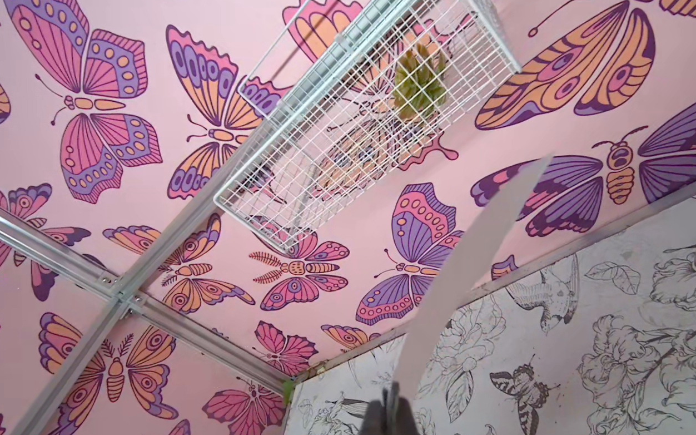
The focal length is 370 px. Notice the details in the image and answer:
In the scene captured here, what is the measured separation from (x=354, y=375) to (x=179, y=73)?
0.553 meters

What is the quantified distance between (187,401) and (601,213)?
0.811 meters

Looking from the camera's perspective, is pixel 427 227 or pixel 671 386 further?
pixel 427 227

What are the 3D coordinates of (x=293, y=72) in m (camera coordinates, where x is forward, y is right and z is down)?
(0.463, -0.064, -0.166)

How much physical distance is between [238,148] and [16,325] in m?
0.492

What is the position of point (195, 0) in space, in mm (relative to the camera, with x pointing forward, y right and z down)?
(435, -168, -228)

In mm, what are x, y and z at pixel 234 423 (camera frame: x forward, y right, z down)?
(829, -234, 403)

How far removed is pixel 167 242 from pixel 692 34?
2.430 feet

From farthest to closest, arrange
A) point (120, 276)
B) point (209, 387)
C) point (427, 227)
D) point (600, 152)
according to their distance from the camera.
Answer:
1. point (209, 387)
2. point (120, 276)
3. point (427, 227)
4. point (600, 152)

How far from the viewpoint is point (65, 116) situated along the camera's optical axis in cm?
56.6

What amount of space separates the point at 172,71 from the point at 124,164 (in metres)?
0.185

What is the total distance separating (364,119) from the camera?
0.484 meters

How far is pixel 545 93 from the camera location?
1.370 ft

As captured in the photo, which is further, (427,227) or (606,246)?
(427,227)

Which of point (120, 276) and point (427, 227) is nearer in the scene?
point (427, 227)

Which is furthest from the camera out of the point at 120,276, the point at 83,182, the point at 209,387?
the point at 209,387

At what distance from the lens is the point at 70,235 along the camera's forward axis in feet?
2.371

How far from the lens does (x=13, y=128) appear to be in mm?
594

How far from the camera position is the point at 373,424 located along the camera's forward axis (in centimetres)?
8.4

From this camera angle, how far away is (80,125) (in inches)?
22.52

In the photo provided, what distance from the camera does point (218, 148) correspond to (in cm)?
55.3

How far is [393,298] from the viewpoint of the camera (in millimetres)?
688

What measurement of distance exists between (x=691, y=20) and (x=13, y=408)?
100.6 centimetres
